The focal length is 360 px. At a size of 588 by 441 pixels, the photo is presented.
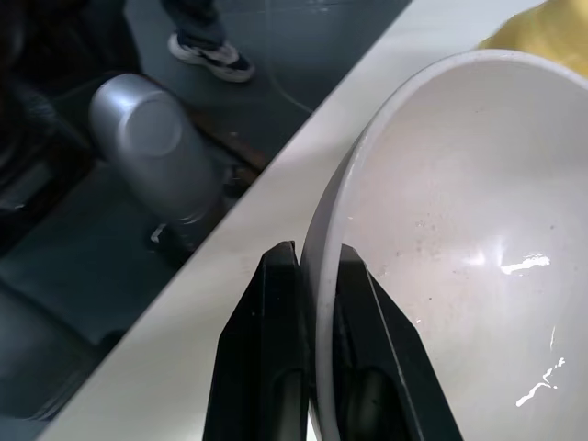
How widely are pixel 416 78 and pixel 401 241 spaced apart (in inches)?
2.74

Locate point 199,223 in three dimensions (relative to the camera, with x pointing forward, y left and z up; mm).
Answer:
(485, 120, -5)

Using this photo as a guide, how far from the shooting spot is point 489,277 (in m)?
0.144

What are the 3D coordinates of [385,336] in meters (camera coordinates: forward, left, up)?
(0.062, -0.016, -0.020)

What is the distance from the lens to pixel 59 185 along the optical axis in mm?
304

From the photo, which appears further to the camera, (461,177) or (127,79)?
(127,79)

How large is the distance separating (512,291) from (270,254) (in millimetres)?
117

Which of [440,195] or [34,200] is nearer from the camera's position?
[440,195]

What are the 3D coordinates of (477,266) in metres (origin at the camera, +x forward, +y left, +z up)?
(0.143, -0.075, -0.019)

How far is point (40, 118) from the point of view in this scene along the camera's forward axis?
28.1 cm

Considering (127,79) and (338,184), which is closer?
(338,184)

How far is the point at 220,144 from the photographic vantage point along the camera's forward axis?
93.6 cm

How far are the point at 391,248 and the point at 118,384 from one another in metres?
0.173

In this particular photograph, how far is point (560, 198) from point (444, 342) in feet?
0.226

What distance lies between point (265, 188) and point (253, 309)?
0.204 m

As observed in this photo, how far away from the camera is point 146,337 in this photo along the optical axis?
0.215 m

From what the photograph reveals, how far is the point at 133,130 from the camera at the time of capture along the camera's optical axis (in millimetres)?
330

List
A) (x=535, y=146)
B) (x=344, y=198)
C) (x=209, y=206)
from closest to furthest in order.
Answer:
(x=344, y=198) → (x=535, y=146) → (x=209, y=206)

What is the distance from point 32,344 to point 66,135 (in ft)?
0.597

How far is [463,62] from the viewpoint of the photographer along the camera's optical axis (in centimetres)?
7.8

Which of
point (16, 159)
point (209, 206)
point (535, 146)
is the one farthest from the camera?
point (209, 206)

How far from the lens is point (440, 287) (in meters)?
0.139

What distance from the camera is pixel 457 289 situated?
14.1 centimetres
